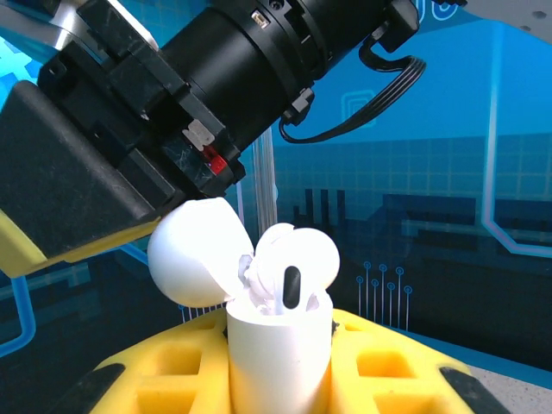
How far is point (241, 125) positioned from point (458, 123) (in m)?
0.59

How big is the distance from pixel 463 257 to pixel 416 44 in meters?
0.41

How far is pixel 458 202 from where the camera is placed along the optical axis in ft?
2.04

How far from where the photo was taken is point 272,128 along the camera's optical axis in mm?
852

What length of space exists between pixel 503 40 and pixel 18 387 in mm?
923

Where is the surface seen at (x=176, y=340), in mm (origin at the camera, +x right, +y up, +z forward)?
(-21, -28, 71)

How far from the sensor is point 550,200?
1.764 feet

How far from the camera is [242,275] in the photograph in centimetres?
7.0

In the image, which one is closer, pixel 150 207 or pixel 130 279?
pixel 150 207

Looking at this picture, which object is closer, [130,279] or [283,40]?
[283,40]

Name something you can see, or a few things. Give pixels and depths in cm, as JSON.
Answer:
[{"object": "open charging case", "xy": [278, 366], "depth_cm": 5.8}, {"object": "lid", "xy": [197, 254], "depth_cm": 6.7}]

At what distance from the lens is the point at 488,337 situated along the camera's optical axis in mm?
631

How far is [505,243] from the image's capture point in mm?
587

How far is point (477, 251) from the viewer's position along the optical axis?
61.7cm

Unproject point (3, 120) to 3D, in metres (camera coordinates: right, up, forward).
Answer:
(-0.086, 0.027, 0.105)

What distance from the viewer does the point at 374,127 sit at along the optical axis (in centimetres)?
69.4

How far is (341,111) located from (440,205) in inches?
11.14

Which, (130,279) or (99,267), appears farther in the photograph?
(130,279)
